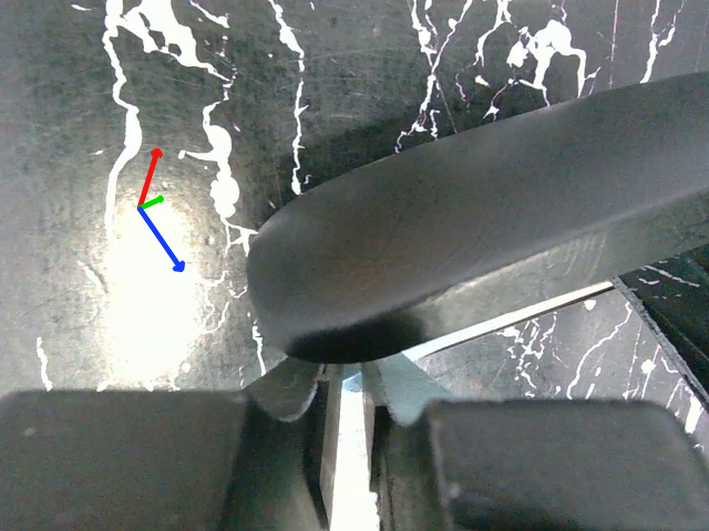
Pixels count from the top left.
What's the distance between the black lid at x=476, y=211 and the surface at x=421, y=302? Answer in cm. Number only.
2.3
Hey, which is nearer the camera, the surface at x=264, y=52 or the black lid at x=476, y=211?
black lid at x=476, y=211
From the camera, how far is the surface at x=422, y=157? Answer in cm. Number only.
10.9
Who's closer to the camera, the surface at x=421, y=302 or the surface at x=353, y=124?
surface at x=421, y=302
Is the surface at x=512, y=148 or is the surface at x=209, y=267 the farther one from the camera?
surface at x=209, y=267
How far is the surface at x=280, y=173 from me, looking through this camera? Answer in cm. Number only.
14.2
